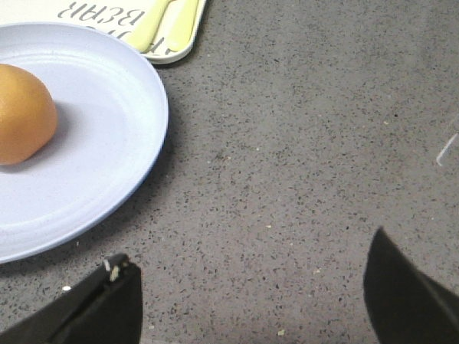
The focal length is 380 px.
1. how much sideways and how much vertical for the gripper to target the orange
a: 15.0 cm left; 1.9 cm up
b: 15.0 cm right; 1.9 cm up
a
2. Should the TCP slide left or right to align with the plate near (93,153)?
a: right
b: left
b
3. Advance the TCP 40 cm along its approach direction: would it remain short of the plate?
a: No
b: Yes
a
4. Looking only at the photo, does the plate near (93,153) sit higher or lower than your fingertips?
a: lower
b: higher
b
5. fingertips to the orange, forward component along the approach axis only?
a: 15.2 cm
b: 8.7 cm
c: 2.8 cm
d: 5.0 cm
a
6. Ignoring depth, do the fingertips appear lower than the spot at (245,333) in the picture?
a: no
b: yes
a
